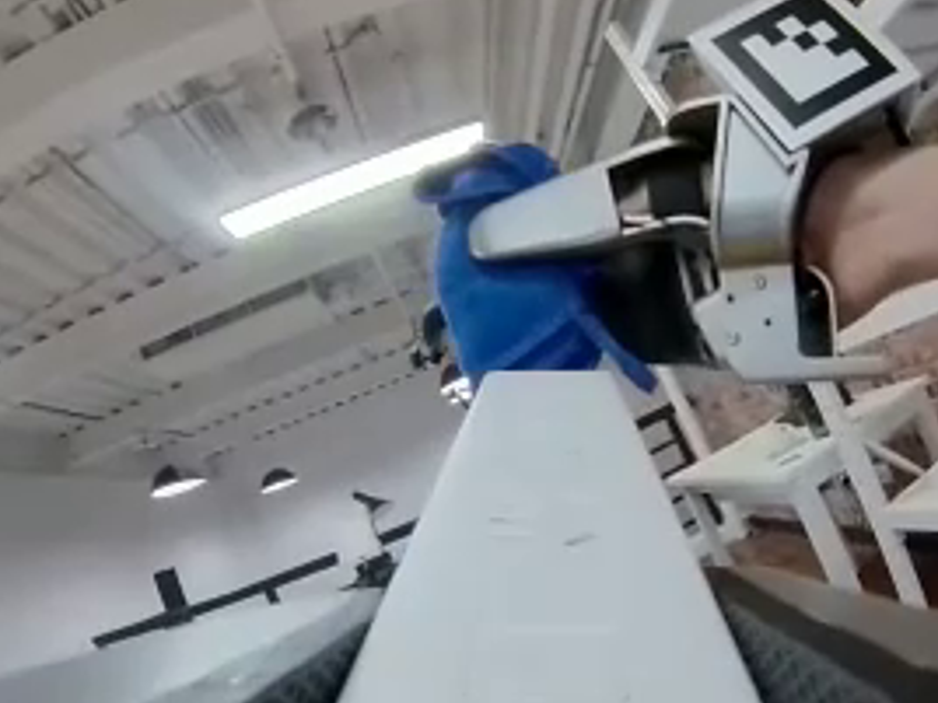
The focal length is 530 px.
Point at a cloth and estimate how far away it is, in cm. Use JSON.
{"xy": [505, 274], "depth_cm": 22.6}
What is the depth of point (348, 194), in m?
2.12
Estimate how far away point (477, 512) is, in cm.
10.5
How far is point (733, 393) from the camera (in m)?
2.83
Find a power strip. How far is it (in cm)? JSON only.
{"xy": [544, 585], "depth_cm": 8.5}
